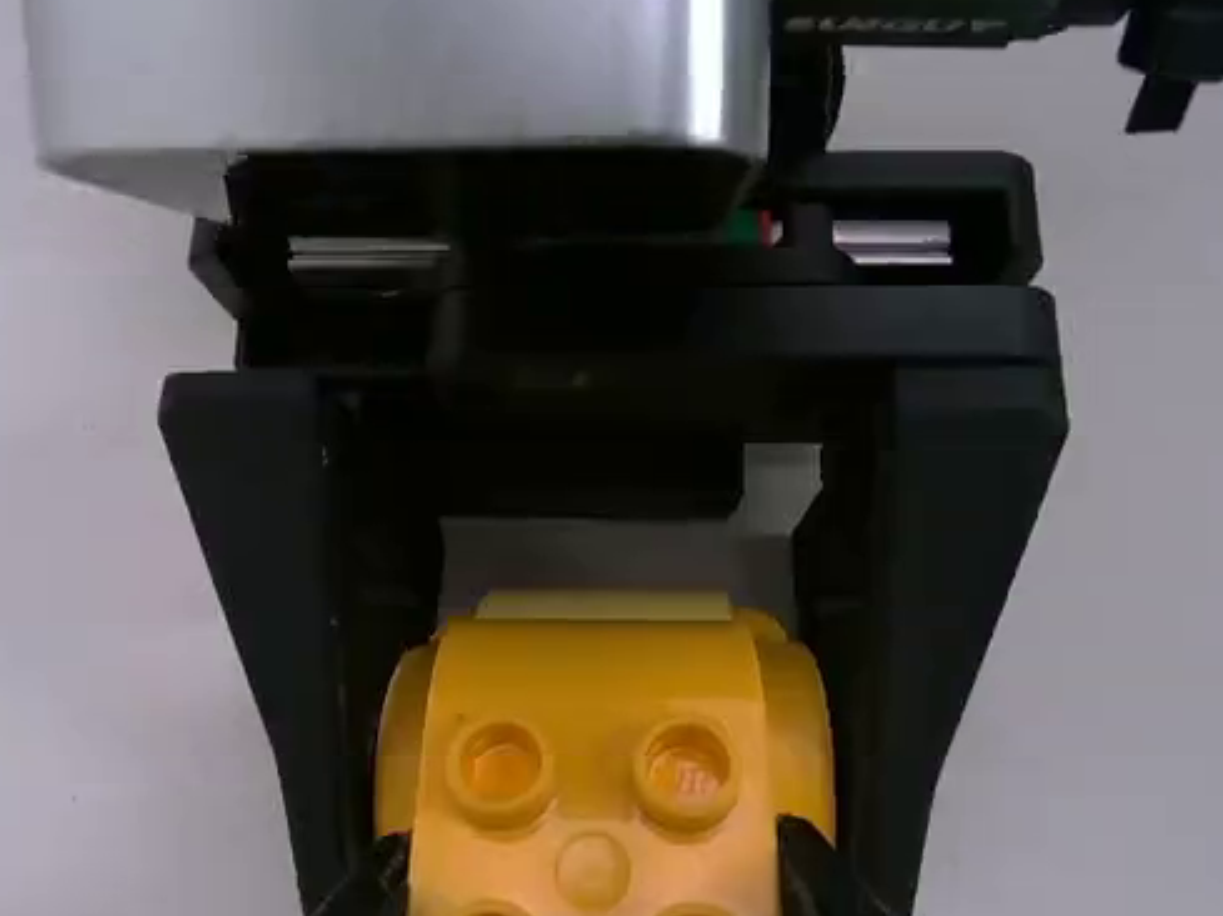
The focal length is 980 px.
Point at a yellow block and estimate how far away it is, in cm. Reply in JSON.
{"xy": [593, 767], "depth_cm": 9.0}
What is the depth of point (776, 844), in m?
0.087
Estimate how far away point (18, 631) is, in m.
0.170
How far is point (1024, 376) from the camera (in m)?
0.101
